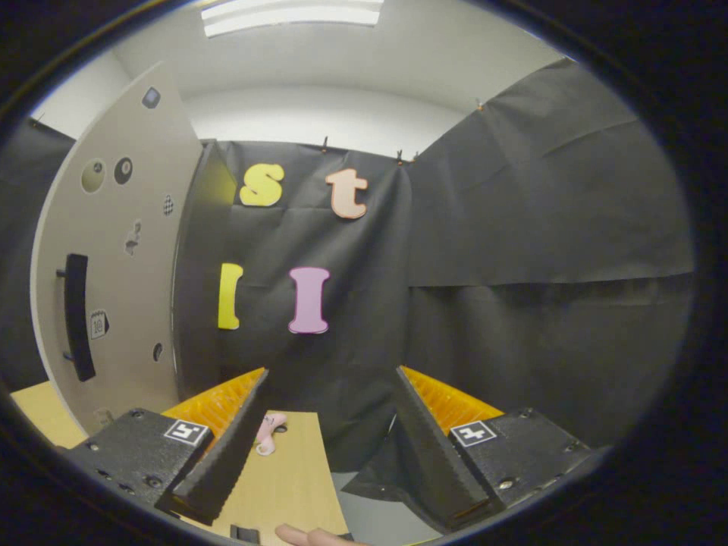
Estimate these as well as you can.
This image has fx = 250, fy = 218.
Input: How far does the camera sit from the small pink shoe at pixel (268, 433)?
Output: 54.5 cm
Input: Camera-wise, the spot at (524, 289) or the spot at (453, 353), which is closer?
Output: The spot at (524, 289)
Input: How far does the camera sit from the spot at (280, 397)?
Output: 89.8 cm
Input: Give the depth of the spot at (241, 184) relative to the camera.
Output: 93.5 cm
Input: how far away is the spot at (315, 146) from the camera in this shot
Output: 103.0 cm
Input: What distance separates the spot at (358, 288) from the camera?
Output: 102.8 cm
